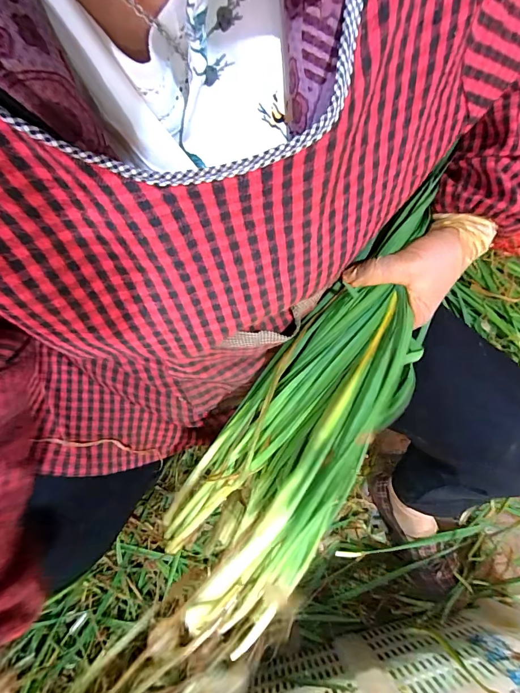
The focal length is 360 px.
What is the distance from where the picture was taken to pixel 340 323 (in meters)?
0.33

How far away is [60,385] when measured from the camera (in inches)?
15.19

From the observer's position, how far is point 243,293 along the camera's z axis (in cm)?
22.8

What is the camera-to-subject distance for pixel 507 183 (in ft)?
0.97

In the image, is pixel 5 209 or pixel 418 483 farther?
pixel 418 483

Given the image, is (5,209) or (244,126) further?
(244,126)

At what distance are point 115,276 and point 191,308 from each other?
0.153ft

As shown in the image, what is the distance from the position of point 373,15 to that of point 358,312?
213 mm

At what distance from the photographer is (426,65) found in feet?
0.59

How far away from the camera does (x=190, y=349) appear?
256 mm

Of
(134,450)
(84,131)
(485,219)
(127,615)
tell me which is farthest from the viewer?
(127,615)

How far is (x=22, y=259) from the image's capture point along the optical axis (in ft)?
0.57

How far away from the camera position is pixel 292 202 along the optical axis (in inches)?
7.28

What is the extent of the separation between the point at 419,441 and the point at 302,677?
422mm

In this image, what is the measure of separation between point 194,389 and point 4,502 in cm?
17.6

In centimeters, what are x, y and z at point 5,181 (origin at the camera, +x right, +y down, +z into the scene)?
(-10.6, -6.9, 15.0)

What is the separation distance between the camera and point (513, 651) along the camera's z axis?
1.608ft

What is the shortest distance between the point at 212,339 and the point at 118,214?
0.11 meters

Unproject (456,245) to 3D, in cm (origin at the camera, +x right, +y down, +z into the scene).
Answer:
(17.3, -8.9, 31.6)

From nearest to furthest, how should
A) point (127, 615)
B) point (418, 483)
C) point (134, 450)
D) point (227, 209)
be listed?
point (227, 209) → point (134, 450) → point (418, 483) → point (127, 615)

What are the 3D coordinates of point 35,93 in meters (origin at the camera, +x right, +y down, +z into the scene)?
(-0.081, -0.091, 0.129)

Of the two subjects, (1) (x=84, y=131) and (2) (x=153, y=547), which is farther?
(2) (x=153, y=547)

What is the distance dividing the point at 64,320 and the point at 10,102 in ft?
0.35
